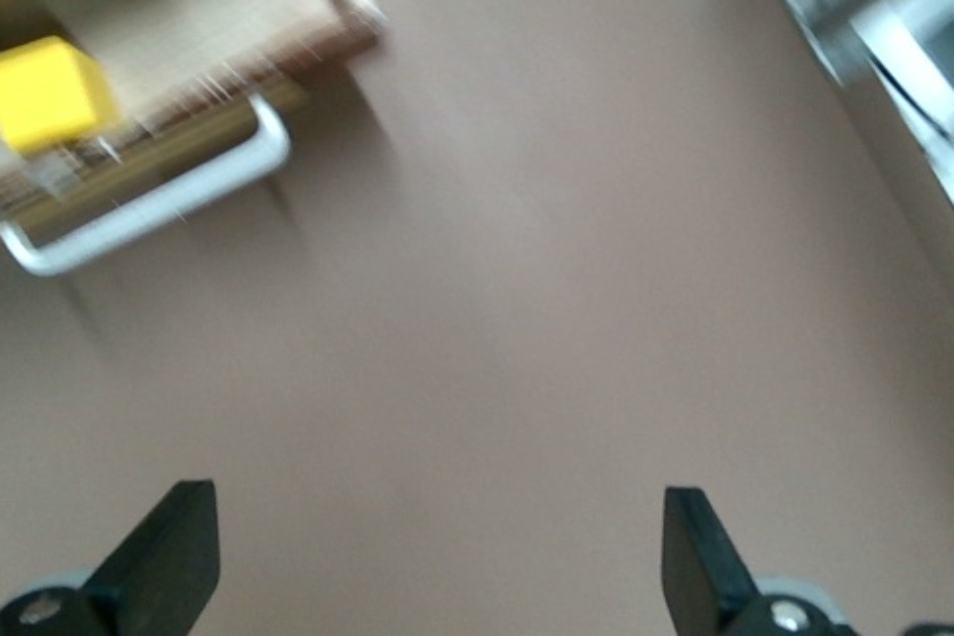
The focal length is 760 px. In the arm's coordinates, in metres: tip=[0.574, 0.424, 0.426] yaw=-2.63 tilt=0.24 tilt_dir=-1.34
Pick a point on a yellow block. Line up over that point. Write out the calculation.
Yellow block: pixel (46, 89)
Where the gripper would land: (441, 370)
Offset right in the picture: about -0.215 m
Offset up in the picture: about 0.166 m
Picture right, in the arm's axes = (cos(yaw), sin(yaw)) = (cos(-2.63), sin(-2.63)) = (-0.872, -0.490)
Picture up, in the arm's axes = (-sin(yaw), cos(yaw)) = (0.490, -0.872)
Move = offset right * picture right + offset up * picture up = -0.215 * (-0.872, -0.490) + 0.166 * (0.490, -0.872) = (0.269, -0.039) m
New position = tip + move = (0.574, 0.424) + (0.269, -0.039) = (0.843, 0.385) m
Length of the move = sqrt(0.269^2 + (-0.039)^2) = 0.272 m
Lined up before moving (within 0.02 m)? 0.272 >= 0.02, so no
